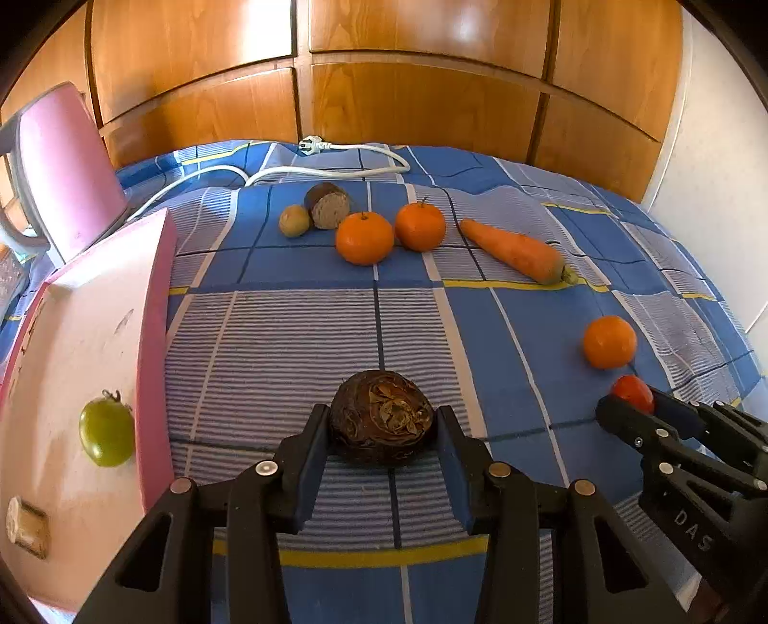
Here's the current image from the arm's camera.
What's the minimum gripper opening that fits around the dark brown wrinkled fruit at x=382, y=423 (cm)?
I'd estimate 4.0 cm.
At what distance from the camera does the carrot appear (cm)?
Maybe 19.8 cm.
distance from camera to the blue checked cloth (cm)?
Depth: 15.7 cm.
Now find how far the kiwi at x=294, y=220 is from the cut brown fruit at x=328, y=206. [cm]
About 2.9 cm, straight-line.
Of the pink-rimmed white tray and the kiwi, which one is farther from the camera?
The kiwi, I'd say.
